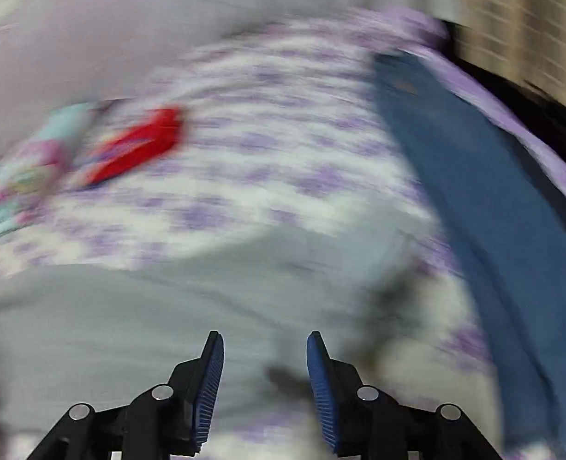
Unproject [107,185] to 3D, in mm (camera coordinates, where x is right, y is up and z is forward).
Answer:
(-320, 92, 451)

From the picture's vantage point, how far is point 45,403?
161 millimetres

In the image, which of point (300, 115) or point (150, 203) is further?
point (300, 115)

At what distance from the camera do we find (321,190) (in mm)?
311

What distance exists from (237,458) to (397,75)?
59.2 centimetres

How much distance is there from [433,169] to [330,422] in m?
0.29

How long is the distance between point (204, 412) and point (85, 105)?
3.044 ft

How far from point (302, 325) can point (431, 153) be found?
24.8cm

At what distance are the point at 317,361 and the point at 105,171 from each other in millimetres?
526

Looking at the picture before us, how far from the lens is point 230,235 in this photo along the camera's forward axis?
0.944 feet

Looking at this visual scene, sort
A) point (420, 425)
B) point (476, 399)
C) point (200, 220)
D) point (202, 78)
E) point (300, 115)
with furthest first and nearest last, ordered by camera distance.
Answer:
point (202, 78) > point (300, 115) > point (200, 220) > point (476, 399) > point (420, 425)

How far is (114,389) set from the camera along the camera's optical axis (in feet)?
0.57

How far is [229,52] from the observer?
611 millimetres

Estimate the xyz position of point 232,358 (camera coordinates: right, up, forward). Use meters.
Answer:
(-0.037, -0.093, 0.191)

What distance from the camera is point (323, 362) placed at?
9.2 centimetres

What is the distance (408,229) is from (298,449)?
0.20 m

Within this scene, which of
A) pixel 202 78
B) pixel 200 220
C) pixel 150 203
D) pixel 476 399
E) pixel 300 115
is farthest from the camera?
pixel 202 78

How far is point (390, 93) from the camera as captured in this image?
419 mm

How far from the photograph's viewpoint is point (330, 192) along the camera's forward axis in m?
0.31

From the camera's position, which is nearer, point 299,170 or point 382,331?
point 382,331

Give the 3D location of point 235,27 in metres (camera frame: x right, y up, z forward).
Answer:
(-0.111, 0.534, 0.596)

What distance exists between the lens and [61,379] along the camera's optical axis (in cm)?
18.2

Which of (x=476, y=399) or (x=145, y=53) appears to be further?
(x=145, y=53)
